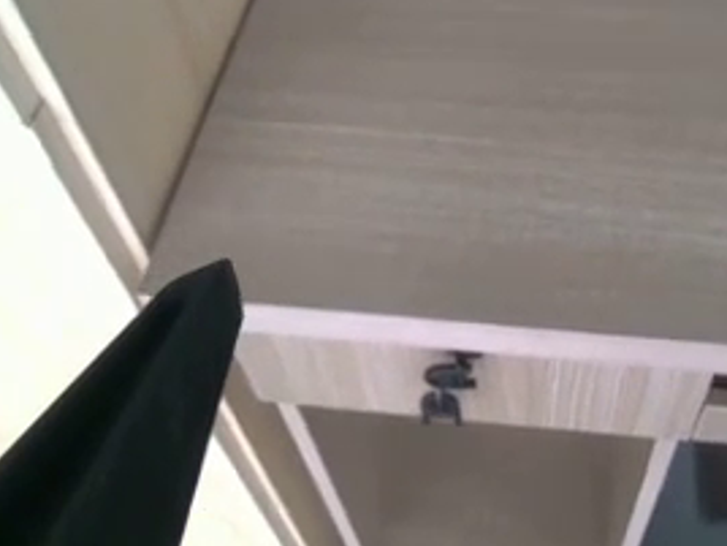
The depth at the drawer lock near (440, 384) is 49.5 centimeters.
For the spot at (644, 449) versus the spot at (172, 17), closer to the camera is the spot at (172, 17).
The camera sees the spot at (383, 25) at a depth of 59.1 centimeters.
From the lens, the spot at (682, 370) is about 47.9 centimeters away.
Ranking the spot at (180, 175) and the spot at (356, 430) by depth, the farther comes out as the spot at (356, 430).
